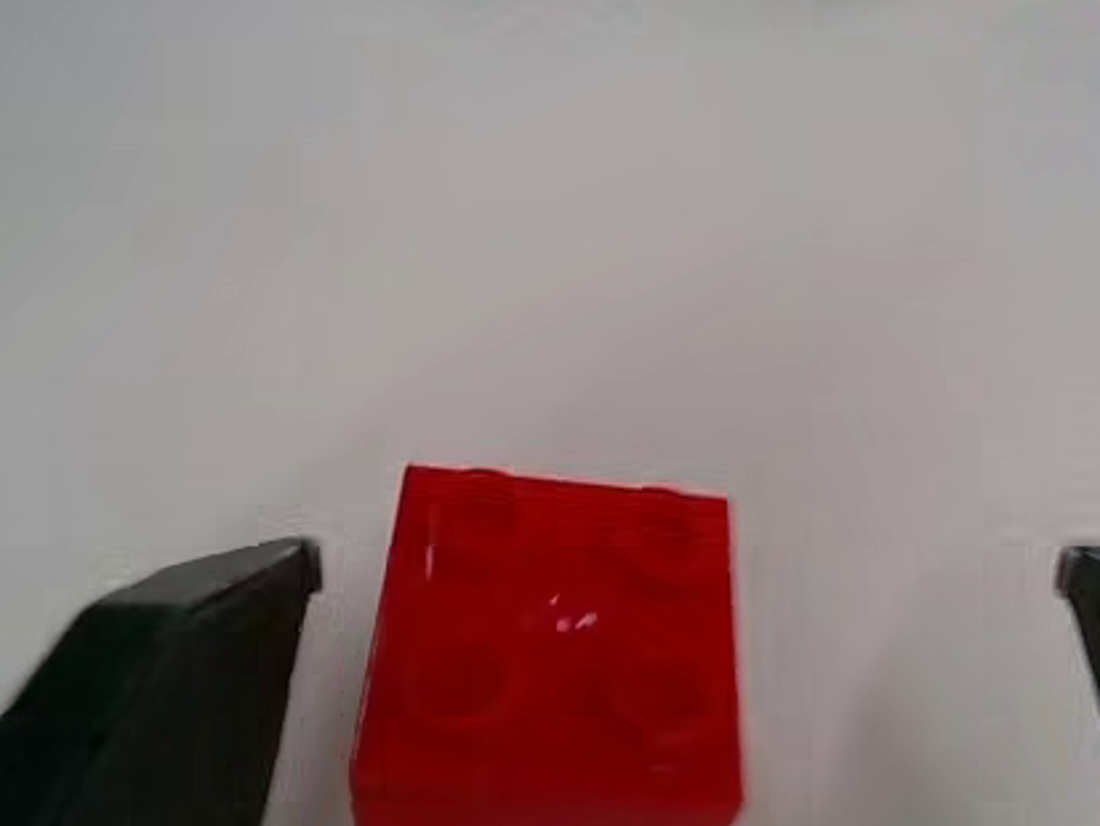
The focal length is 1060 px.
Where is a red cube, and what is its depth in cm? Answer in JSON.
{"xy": [550, 755], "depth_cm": 8.9}
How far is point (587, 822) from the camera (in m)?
0.091
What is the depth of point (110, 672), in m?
0.066
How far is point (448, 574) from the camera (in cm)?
9.8
